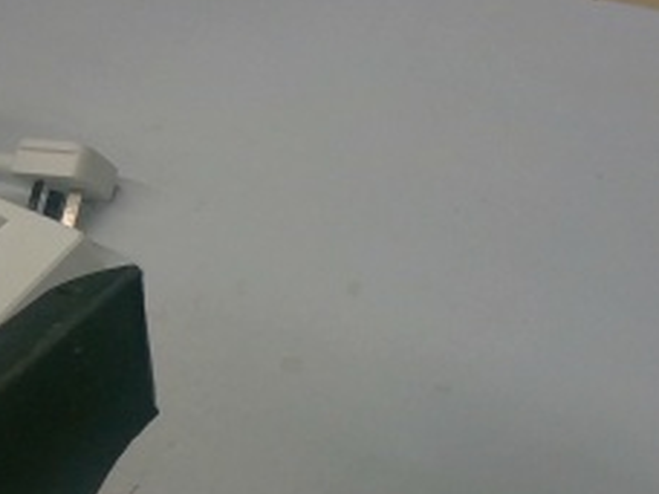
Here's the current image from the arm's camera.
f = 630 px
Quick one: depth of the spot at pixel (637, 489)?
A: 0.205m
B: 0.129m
A

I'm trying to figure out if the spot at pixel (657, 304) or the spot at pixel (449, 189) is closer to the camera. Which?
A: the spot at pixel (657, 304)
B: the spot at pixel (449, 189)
A

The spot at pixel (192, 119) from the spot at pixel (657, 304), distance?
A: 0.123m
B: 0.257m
B

